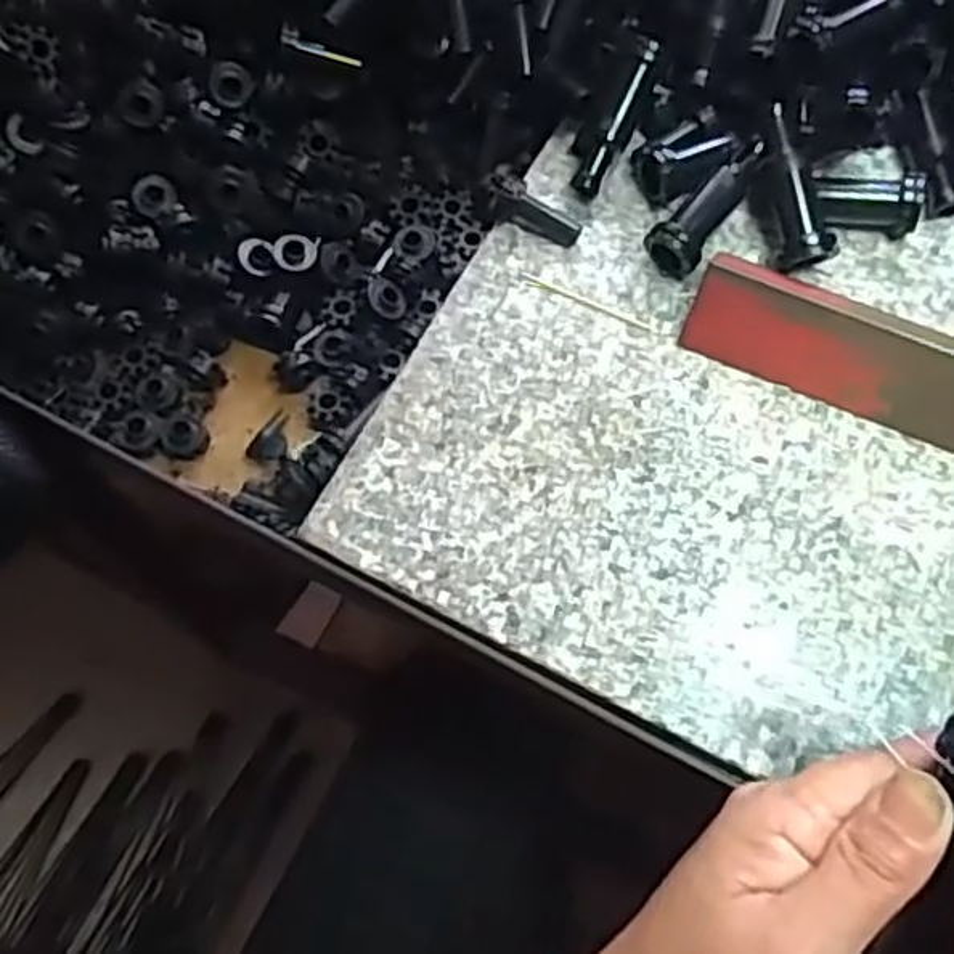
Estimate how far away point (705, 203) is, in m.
0.41
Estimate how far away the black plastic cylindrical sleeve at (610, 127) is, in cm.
43.7
